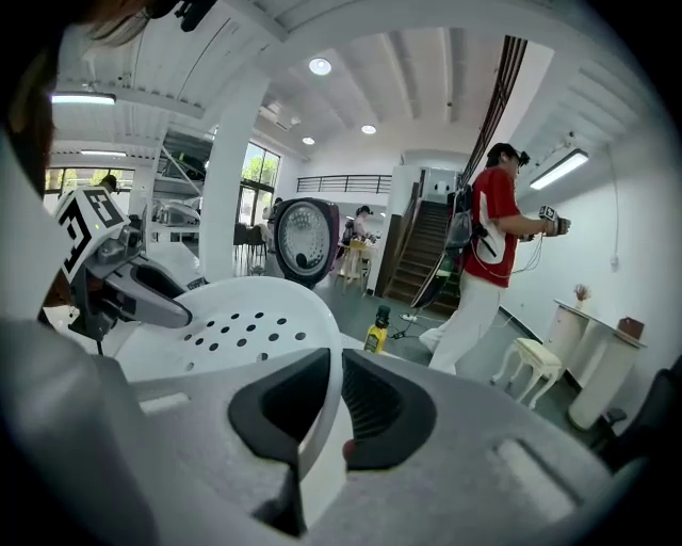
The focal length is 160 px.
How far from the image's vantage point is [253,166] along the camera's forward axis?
552.7cm

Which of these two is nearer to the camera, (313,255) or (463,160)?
(313,255)

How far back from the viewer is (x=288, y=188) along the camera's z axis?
682.7 cm

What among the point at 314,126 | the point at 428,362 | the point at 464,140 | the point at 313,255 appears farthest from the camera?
the point at 314,126

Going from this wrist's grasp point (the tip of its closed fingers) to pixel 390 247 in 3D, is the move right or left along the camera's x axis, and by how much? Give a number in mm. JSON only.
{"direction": "right", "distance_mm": 827}

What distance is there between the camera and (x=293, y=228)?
521mm

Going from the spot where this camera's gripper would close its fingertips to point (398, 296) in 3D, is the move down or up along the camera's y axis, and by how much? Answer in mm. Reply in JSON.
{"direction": "down", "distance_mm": 392}

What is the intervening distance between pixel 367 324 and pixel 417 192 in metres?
3.903

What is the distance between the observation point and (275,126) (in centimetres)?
482.7

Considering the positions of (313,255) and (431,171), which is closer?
(313,255)

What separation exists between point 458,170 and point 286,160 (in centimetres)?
709.7

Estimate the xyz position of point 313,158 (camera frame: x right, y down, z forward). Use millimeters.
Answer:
(-1047, -5174, 6640)

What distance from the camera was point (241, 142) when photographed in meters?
1.038

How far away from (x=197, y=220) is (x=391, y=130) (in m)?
6.910

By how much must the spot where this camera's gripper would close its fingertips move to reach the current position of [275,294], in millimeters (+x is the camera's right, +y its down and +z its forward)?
(-58, -25, 59)

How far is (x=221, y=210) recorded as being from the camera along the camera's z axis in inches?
44.42

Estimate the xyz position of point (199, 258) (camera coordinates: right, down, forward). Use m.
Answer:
(-1.200, -0.092, 1.170)

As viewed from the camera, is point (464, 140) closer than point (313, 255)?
No

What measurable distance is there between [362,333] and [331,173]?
685.7 centimetres

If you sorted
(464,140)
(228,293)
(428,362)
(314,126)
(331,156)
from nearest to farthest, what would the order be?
(228,293) < (428,362) < (464,140) < (314,126) < (331,156)

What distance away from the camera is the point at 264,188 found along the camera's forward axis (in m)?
6.231

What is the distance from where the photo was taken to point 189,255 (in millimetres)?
1651

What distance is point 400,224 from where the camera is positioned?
2.267 m

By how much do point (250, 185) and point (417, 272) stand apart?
264.87 inches

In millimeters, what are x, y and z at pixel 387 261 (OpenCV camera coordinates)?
(783, -112, 2406)

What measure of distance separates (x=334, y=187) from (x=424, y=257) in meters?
5.174

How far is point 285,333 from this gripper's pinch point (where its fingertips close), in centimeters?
5.7
